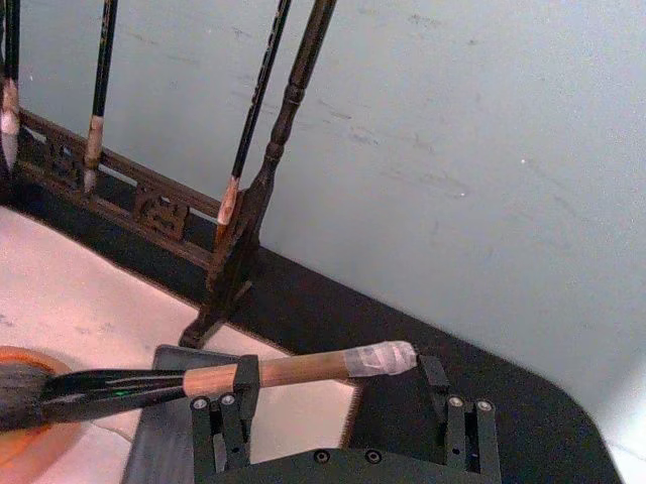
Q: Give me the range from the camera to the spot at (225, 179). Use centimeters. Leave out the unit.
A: 48.1
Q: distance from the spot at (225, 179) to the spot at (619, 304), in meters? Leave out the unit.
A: 0.451
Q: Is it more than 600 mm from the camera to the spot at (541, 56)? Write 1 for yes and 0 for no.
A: 0
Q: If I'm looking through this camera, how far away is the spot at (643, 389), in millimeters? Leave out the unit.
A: 430
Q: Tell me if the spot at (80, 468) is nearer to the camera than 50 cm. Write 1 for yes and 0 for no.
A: 1
